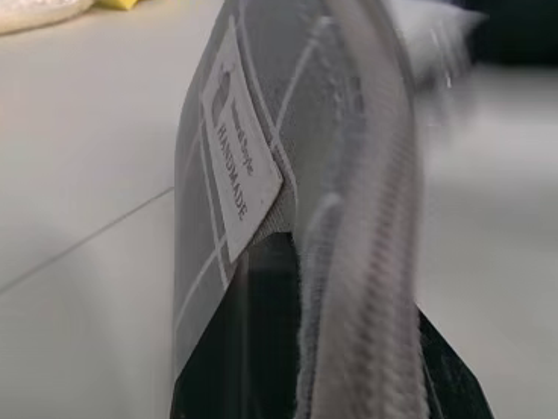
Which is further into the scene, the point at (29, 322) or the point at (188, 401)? point at (29, 322)
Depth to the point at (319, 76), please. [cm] 9.0
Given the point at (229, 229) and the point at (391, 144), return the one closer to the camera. point at (391, 144)
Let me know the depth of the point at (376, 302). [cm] 6.2
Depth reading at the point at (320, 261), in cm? 6.6
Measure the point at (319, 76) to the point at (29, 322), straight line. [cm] 17.1
